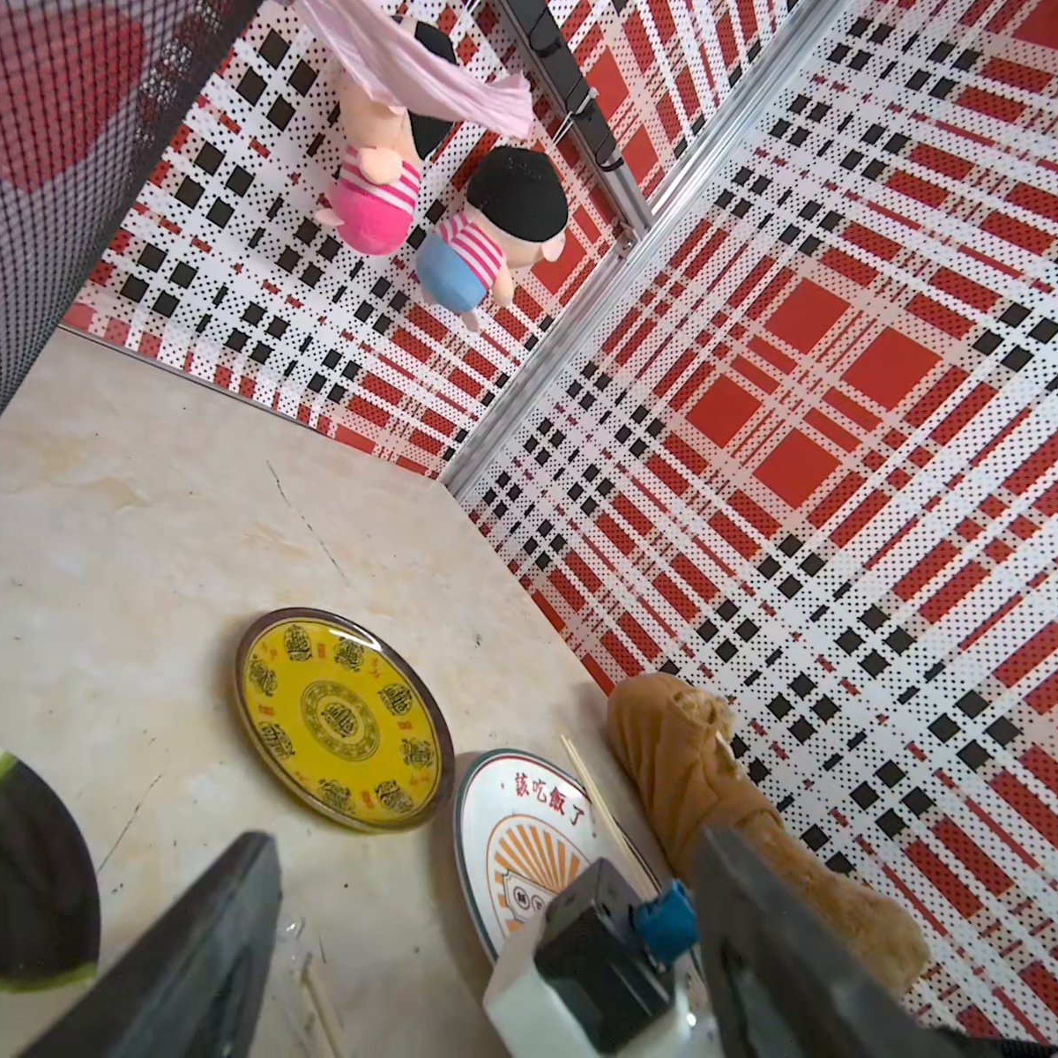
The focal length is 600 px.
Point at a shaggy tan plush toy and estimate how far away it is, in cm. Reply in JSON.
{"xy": [665, 718], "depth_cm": 52.2}
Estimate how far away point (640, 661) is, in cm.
77.1
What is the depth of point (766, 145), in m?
0.791
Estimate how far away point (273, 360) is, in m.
0.681
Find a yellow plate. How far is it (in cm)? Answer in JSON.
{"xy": [342, 718], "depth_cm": 36.3}
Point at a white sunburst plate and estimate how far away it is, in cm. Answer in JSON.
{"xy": [530, 839], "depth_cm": 39.6}
